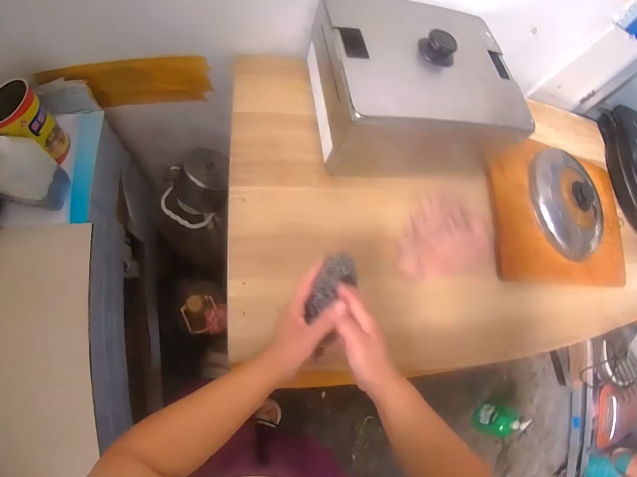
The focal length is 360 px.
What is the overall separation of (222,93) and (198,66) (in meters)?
0.107

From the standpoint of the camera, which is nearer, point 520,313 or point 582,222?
point 520,313

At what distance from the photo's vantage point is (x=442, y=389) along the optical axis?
125.1 cm

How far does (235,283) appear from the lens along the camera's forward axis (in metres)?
0.508

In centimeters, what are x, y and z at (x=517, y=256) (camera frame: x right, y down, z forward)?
(36.2, 3.3, 58.7)

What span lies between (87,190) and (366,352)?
22.23 inches

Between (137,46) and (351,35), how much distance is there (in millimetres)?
426

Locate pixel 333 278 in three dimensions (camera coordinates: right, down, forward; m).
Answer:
(0.018, 0.046, 0.421)

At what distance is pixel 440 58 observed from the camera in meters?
0.464

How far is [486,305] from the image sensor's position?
1.813ft

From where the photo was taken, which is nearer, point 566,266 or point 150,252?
point 566,266

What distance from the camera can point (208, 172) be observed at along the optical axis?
2.629ft

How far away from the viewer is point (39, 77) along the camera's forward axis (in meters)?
0.553

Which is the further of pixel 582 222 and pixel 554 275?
pixel 582 222

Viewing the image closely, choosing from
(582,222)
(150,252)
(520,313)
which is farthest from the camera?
(150,252)

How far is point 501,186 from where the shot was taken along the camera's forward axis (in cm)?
62.7

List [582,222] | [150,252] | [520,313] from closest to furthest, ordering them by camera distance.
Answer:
[520,313] → [582,222] → [150,252]

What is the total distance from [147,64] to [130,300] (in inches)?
24.61

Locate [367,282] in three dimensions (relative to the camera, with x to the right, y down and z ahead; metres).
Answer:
(0.075, 0.067, 0.546)

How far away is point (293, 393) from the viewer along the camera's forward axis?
1159 millimetres

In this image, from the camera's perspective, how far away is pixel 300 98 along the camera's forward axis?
23.54 inches

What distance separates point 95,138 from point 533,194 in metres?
0.884

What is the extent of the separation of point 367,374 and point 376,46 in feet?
1.386
